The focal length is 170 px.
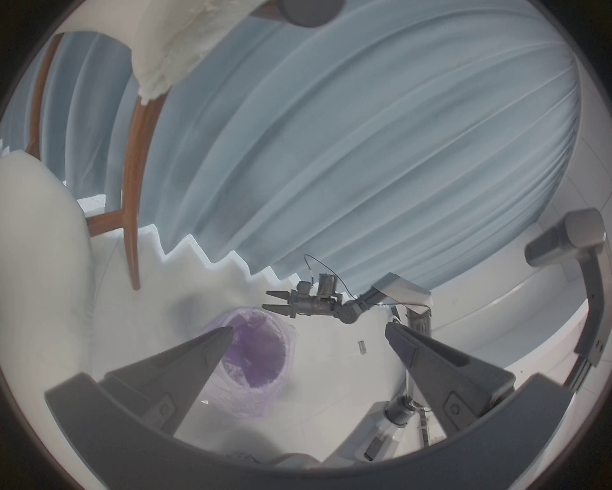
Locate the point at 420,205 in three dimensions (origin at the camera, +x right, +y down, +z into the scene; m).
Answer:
(0.500, -0.172, 0.622)

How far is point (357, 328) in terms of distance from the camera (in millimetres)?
1293

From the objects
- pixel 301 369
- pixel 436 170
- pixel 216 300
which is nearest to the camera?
pixel 436 170

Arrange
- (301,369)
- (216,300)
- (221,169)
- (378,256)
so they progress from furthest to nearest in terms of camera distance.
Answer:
(378,256), (301,369), (216,300), (221,169)

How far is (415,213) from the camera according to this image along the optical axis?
64.2cm

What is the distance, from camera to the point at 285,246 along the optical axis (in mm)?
631

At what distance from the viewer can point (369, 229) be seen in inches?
24.27

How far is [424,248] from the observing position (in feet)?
2.840

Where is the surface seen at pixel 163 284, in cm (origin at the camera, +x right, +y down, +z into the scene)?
(-49.1, 13.4, 45.1)

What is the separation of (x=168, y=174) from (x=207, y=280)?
0.412 m

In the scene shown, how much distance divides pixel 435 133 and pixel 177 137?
67.9 cm

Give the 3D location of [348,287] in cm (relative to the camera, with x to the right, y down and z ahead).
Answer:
(32.2, 31.8, 119.8)

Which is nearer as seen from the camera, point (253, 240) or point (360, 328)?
point (253, 240)

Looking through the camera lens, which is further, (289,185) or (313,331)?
(313,331)

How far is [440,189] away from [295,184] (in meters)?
0.517

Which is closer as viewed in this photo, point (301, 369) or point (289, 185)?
point (289, 185)

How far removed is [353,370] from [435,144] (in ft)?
4.354

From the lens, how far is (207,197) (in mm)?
454

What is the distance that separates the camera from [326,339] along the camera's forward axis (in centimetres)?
94.5

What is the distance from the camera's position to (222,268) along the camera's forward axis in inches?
26.52

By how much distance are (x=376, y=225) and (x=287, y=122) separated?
1.518 ft

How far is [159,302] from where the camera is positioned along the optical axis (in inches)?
16.23

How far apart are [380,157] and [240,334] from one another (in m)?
0.726
